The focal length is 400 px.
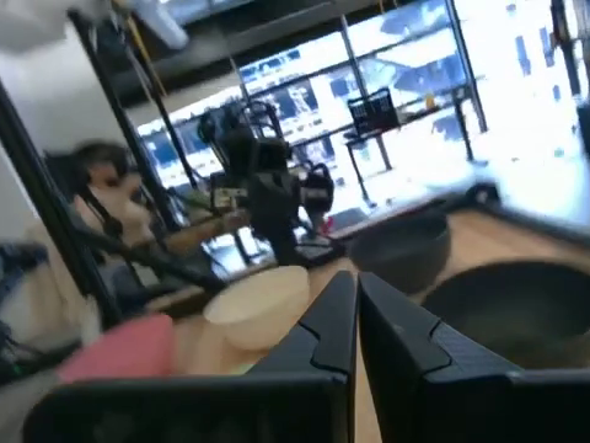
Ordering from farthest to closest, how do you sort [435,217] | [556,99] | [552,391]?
[556,99]
[435,217]
[552,391]

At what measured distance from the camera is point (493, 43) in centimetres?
428.4

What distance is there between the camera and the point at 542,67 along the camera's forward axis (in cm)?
415.6

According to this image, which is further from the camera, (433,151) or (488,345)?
(433,151)

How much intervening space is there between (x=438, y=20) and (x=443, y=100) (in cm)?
88.3

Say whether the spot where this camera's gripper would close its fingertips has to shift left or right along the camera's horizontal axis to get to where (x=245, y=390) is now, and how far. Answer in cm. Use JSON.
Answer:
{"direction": "left", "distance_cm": 2.3}

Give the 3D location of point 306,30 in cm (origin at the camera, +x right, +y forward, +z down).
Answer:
(13.6, 454.7, -217.9)

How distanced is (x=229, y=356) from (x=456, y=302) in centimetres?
33.2

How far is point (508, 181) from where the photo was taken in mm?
3447

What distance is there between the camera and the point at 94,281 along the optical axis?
76.3 centimetres

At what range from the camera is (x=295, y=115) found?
15.779 feet

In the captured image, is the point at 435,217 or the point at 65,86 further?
the point at 65,86

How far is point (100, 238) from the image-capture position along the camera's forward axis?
762 millimetres

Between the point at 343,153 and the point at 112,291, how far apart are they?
13.910 ft

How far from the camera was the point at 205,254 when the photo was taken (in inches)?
73.78

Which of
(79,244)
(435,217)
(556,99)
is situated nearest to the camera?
(435,217)

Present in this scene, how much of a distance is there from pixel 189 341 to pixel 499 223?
1.807 feet

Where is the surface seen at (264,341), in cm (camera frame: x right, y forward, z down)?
(-3.9, 52.8, 15.6)

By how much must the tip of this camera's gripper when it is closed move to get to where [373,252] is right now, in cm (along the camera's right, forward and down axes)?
(9.9, 49.3, 2.9)

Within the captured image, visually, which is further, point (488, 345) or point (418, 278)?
point (418, 278)

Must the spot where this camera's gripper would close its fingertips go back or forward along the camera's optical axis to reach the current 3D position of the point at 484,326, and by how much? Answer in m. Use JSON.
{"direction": "forward", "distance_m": 0.274}

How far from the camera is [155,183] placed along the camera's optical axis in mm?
2194

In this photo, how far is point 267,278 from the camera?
636 mm

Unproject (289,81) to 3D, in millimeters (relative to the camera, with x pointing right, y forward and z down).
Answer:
(-60, 4736, -1645)

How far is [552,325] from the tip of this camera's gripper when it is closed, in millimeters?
335

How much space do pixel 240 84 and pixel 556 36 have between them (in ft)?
11.167

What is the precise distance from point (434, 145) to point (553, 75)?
1.414 metres
